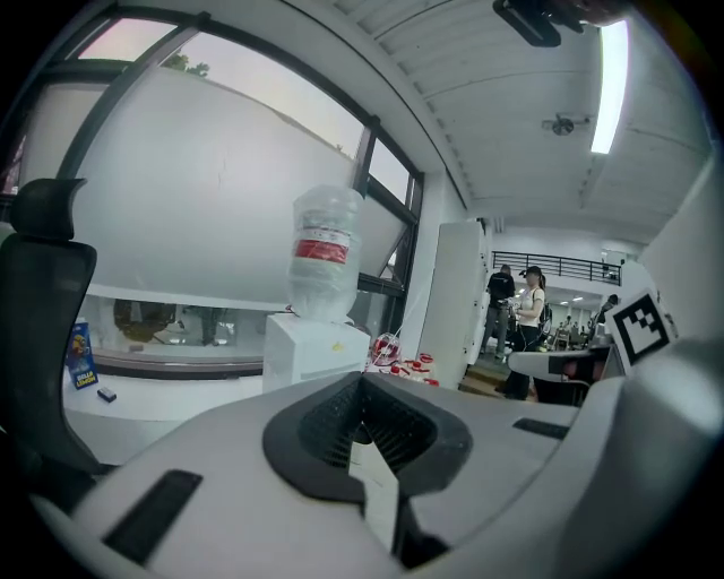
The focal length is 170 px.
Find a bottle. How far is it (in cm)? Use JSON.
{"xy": [322, 276], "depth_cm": 49.9}
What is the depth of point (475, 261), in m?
1.355
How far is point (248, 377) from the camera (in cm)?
81.2
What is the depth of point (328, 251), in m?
0.496
